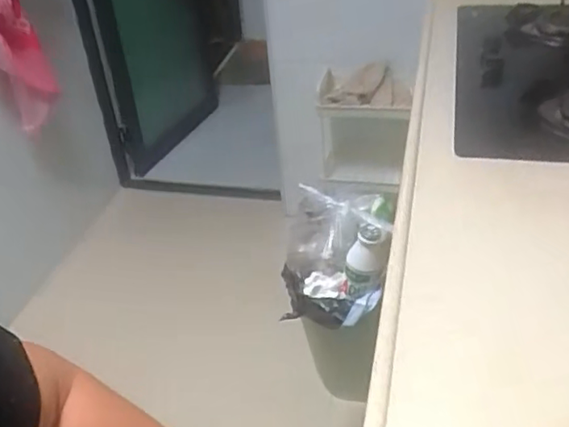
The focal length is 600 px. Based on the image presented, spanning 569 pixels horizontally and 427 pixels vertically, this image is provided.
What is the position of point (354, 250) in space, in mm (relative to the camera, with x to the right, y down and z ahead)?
(102, 55, 887)

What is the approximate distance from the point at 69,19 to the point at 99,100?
47.2 cm

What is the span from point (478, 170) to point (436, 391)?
1.545 ft

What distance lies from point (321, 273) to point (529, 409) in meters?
0.43

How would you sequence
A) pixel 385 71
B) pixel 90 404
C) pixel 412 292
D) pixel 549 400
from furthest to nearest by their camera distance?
pixel 385 71, pixel 412 292, pixel 549 400, pixel 90 404

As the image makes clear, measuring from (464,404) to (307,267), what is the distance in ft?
1.41

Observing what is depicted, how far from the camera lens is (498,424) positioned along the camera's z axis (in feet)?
1.91

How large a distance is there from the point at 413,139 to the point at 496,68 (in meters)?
0.49

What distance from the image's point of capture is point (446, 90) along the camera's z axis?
1056 mm

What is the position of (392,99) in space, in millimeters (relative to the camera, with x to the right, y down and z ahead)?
(352, -372, 1957)

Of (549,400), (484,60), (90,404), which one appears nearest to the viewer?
(90,404)

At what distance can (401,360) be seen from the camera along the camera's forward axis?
0.66 meters

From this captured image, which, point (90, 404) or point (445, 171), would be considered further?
point (445, 171)

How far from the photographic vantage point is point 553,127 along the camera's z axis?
112.2cm

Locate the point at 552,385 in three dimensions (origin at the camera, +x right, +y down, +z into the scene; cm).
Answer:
(26.3, 16.9, 60.9)

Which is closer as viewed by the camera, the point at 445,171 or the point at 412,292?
the point at 412,292

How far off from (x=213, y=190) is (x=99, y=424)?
2.50 meters

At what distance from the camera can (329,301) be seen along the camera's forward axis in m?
0.93

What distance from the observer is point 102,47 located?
2.32 m

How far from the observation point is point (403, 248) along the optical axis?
828 mm

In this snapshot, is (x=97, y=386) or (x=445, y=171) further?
(x=445, y=171)

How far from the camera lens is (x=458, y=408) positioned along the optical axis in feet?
1.97

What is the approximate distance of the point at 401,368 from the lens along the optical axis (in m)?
0.65
